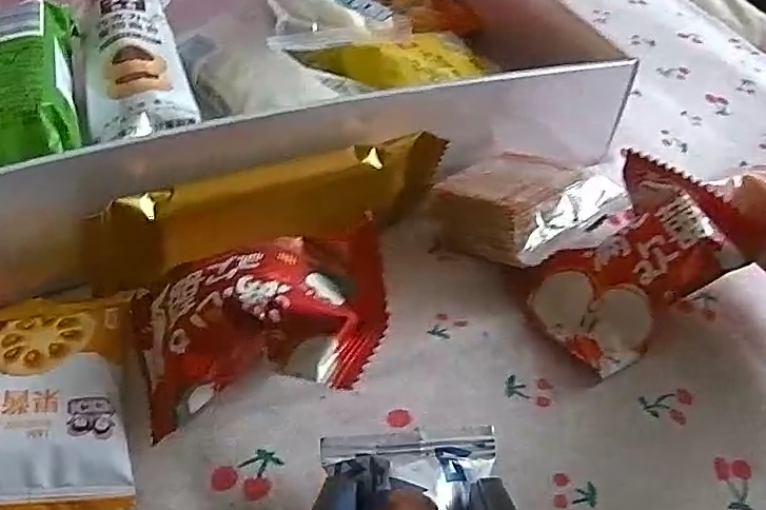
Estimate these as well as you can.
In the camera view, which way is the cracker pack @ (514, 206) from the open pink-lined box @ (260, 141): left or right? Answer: right
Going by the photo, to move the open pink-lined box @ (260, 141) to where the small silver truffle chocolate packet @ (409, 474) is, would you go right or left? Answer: right
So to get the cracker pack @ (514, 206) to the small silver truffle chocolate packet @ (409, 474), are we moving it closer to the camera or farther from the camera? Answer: closer
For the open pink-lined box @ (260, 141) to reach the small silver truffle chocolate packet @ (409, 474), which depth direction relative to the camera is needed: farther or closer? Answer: closer
